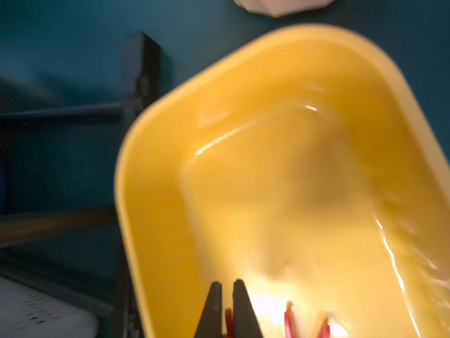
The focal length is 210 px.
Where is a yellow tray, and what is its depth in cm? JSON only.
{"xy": [285, 182], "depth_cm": 16.2}
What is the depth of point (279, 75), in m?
0.132
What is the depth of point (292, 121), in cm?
16.0
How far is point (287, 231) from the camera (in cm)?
16.1
